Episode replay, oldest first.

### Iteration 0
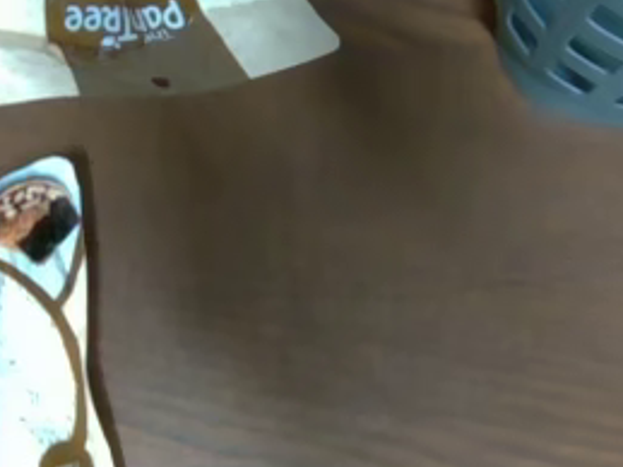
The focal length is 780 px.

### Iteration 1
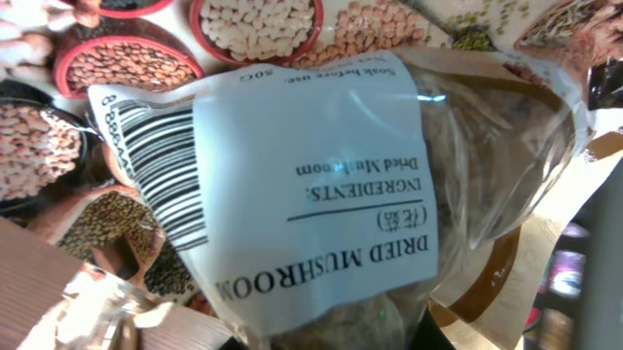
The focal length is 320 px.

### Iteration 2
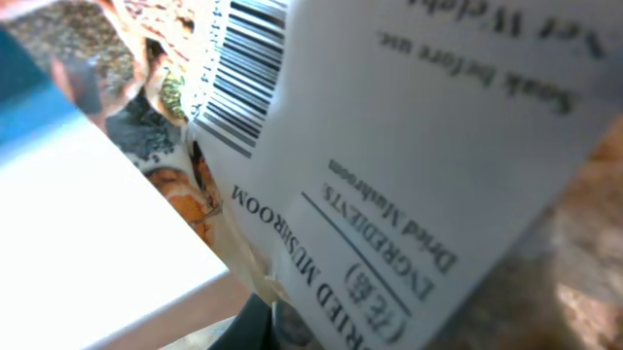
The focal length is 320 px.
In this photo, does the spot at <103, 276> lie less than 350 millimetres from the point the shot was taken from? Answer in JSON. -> {"result": false}
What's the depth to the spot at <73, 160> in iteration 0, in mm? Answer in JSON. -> {"result_mm": 323}
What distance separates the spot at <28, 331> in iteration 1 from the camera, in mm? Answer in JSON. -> {"result_mm": 354}
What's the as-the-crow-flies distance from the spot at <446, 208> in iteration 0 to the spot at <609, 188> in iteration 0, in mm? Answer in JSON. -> {"result_mm": 71}
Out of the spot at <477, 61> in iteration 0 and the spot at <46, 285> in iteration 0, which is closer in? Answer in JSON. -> {"result": "spot at <46, 285> in iteration 0"}
